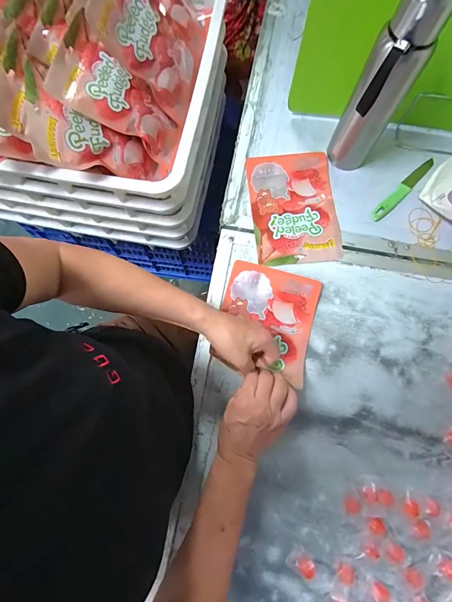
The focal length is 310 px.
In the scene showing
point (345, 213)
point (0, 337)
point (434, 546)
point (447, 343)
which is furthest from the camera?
point (345, 213)

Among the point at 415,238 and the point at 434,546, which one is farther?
the point at 415,238

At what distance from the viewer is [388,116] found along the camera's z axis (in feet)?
1.62

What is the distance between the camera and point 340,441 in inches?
18.82

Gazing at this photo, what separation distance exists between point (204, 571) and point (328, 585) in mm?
211

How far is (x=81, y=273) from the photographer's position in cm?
37.4

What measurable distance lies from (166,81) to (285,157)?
0.25 metres

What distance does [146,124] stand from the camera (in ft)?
1.68

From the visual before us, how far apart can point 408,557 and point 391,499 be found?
78 millimetres

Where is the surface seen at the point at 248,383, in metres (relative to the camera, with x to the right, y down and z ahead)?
(0.031, 0.113, 0.422)

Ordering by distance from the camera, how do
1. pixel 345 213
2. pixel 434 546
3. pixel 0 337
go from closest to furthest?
pixel 0 337 → pixel 434 546 → pixel 345 213

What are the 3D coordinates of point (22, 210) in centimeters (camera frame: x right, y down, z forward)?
(-46.5, -20.7, 70.4)

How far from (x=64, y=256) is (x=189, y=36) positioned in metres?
0.53

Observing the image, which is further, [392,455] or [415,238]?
[415,238]

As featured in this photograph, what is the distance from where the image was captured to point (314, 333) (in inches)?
20.67

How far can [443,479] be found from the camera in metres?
0.46

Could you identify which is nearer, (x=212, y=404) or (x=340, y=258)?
(x=212, y=404)

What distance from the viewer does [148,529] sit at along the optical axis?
32.5 cm

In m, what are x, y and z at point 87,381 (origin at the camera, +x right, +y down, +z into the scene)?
(-0.116, 0.067, 0.258)

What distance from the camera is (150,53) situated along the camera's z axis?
49.3 cm

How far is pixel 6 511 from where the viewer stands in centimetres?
26.8

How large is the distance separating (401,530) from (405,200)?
54.5 cm

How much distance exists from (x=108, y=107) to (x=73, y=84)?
0.05 metres
